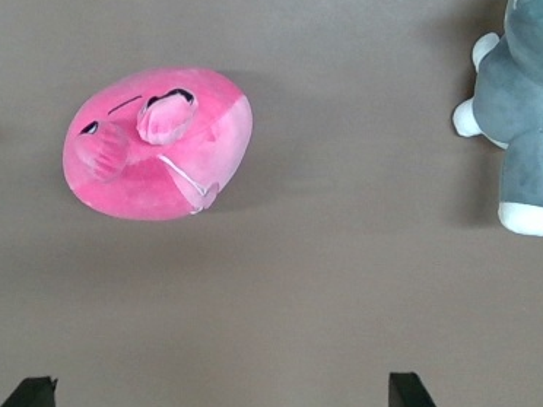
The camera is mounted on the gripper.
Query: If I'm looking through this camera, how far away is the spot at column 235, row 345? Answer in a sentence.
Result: The scene depth at the spot at column 235, row 345 is 69.3 centimeters.
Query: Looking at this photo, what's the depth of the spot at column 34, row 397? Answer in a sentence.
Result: The z-distance from the camera to the spot at column 34, row 397 is 13.8 centimeters.
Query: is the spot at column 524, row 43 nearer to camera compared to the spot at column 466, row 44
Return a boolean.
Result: true
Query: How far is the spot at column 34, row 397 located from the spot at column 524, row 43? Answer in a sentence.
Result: The spot at column 34, row 397 and the spot at column 524, row 43 sit about 49.0 centimeters from each other.
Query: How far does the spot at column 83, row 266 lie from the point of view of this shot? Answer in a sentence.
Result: From where the picture was taken, the spot at column 83, row 266 is about 66.7 centimeters away.
